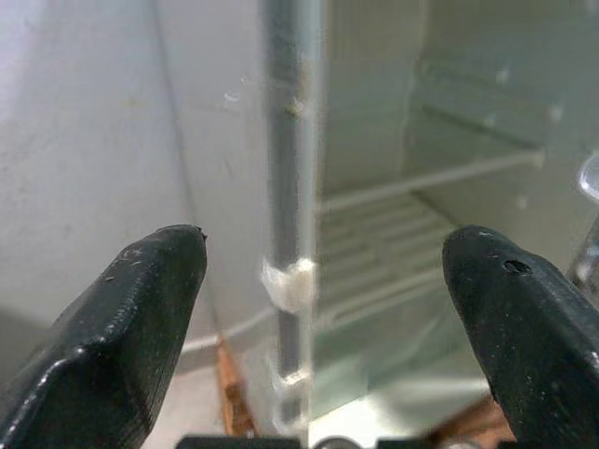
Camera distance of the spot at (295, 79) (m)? 0.183 m.
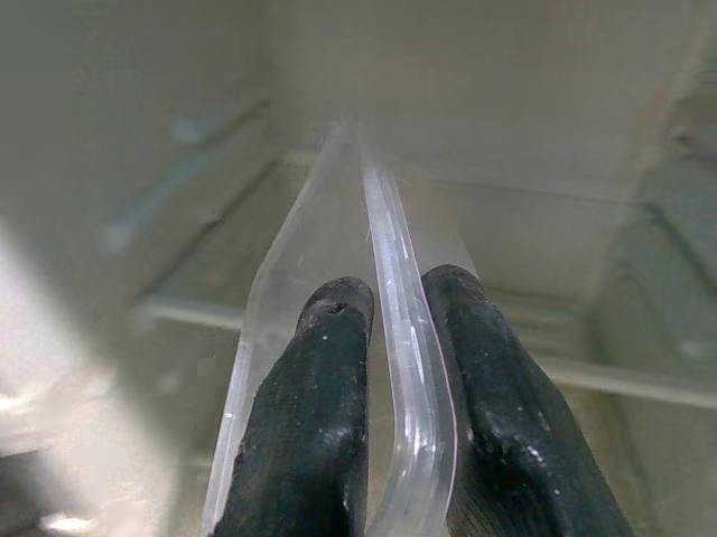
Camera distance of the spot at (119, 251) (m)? 0.238 m.
